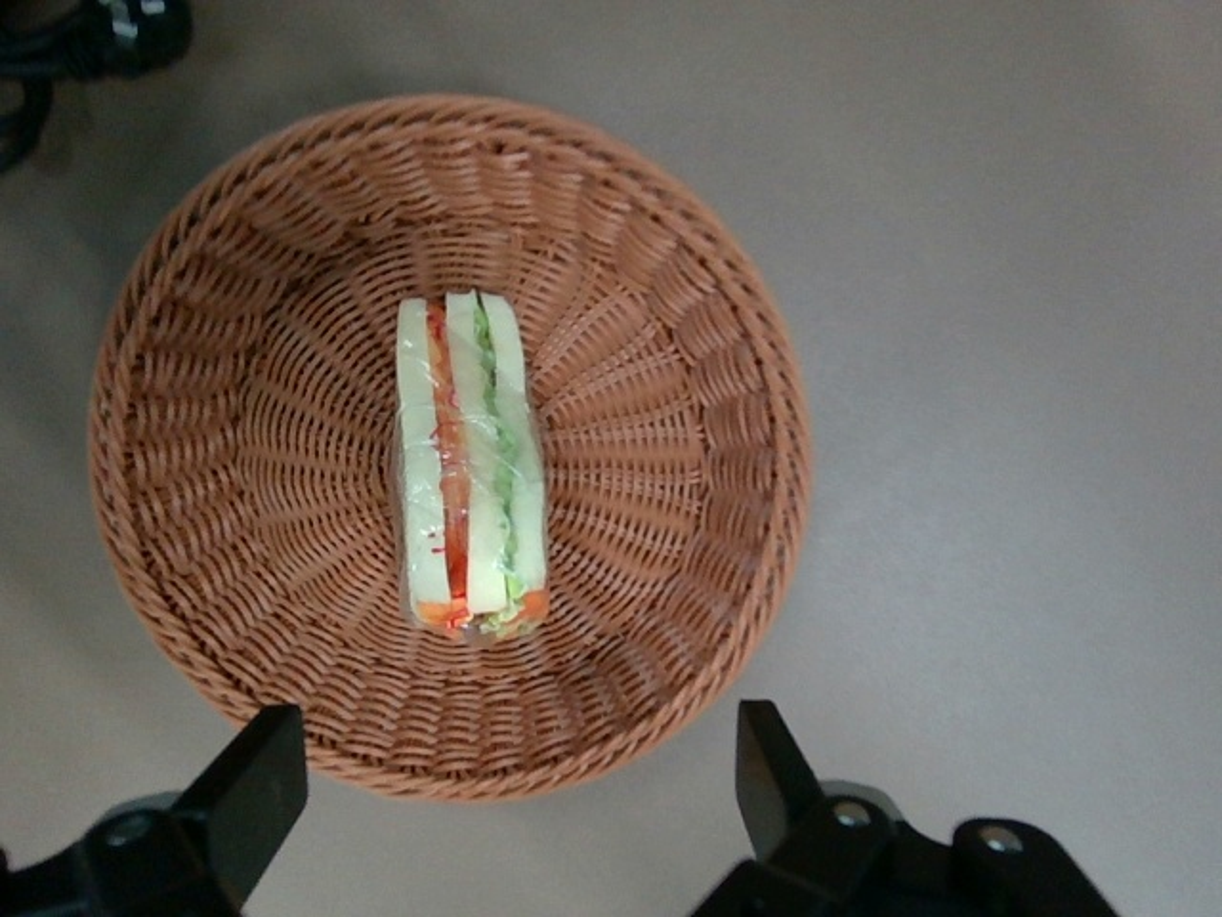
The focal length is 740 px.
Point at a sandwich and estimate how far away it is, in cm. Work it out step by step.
Location: (472, 465)
Edge pixels: (461, 293), (480, 644)
Size in pixels = sqrt((480 - 461)**2 + (644 - 293)**2) = 352 px
Physical size ~ 14.9 cm
Distance = focal length * physical size / size in pixels = 740 * 14.9 / 352 = 31.3 cm
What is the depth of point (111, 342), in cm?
28.5
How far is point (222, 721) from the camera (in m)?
0.379
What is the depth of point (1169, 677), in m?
0.372
